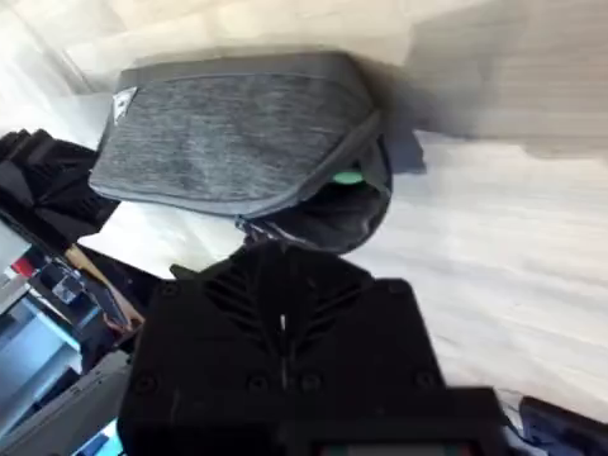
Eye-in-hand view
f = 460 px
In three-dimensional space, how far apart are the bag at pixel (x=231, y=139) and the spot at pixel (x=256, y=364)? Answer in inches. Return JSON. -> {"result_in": 5.8}
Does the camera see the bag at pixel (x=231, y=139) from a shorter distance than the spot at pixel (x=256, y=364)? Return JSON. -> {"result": false}
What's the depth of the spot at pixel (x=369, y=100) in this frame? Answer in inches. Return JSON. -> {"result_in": 8.9}
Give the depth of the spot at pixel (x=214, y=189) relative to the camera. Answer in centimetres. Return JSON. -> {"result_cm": 24.0}
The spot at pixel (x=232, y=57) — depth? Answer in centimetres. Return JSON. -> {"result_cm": 27.5}
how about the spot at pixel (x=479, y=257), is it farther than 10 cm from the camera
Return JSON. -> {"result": true}
